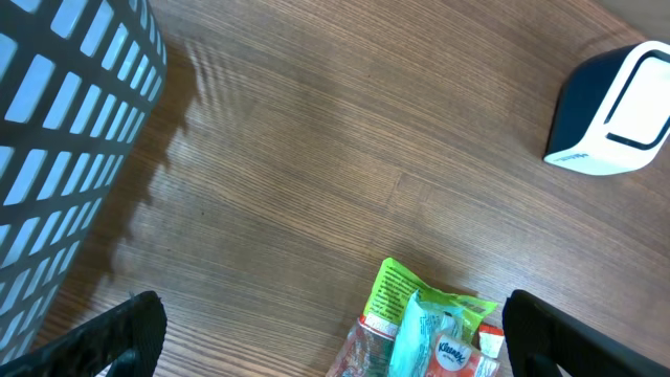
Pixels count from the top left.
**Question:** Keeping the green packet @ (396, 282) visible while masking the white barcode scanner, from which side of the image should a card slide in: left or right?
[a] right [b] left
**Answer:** a

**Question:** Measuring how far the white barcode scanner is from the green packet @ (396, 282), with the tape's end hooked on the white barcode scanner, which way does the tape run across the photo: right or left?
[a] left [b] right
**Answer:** a

